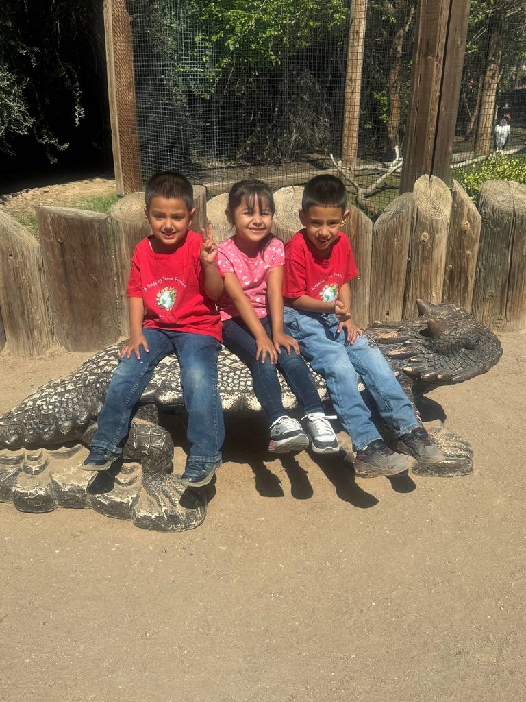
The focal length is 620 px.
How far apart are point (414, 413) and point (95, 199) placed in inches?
293

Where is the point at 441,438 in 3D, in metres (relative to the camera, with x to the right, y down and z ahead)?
(0.99, 0.48, 3.46)

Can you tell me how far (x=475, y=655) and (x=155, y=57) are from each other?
9.34 meters

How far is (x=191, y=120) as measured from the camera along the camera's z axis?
10.1 m

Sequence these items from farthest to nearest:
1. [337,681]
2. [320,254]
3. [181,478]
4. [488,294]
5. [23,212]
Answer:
[23,212] → [488,294] → [320,254] → [181,478] → [337,681]

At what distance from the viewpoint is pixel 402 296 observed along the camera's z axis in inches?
186

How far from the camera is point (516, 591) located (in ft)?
8.23

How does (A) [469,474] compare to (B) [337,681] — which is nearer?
(B) [337,681]

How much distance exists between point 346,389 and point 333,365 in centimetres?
14

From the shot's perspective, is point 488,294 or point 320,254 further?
point 488,294

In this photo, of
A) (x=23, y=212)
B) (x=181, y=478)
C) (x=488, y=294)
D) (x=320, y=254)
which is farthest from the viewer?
(x=23, y=212)

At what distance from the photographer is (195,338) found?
2.96 metres

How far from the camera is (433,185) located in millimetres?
4641

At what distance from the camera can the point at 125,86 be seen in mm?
7371

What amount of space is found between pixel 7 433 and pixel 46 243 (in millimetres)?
1665

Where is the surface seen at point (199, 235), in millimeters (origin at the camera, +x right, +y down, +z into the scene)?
(-321, -585, 3160)

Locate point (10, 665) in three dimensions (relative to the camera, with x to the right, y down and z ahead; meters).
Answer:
(-0.88, 1.10, 2.18)

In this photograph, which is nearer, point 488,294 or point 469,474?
point 469,474

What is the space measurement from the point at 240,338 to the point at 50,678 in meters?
1.61

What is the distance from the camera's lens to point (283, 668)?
2160mm

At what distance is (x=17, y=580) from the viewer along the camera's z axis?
102 inches

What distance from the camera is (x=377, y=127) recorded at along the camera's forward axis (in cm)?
1123

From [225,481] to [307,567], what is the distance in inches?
30.3
